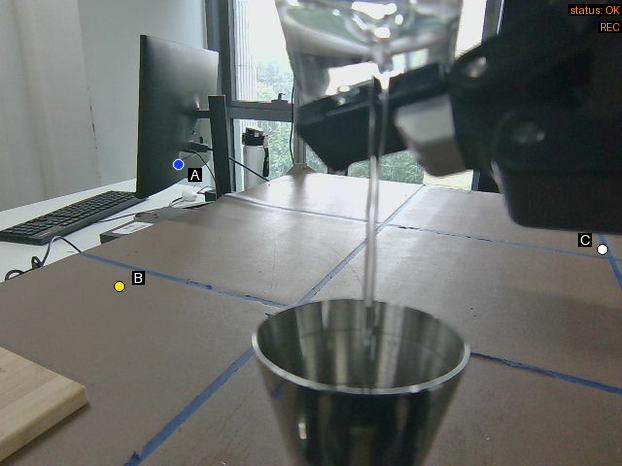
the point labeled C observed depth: 81.0 cm
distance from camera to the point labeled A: 108.7 cm
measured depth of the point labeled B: 62.8 cm
